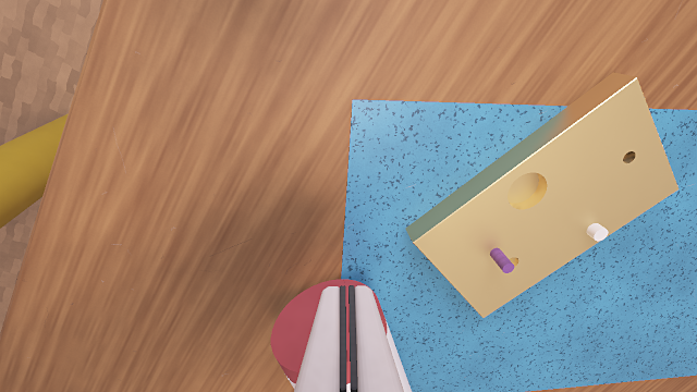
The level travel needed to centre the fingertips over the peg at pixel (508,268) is 0.12 m.
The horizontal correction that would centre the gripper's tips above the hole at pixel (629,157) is 0.18 m.
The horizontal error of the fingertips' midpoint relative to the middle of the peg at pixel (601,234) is 0.17 m.
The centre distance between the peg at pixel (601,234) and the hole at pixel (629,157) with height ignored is 0.05 m.
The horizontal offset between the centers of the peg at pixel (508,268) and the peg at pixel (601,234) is 0.07 m.
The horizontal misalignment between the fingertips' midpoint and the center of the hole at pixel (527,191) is 0.12 m.
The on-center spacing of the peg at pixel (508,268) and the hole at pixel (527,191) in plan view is 0.04 m.
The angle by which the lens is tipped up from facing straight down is 28 deg.
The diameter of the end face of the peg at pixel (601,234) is 0.01 m.
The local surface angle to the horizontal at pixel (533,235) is 0 deg.
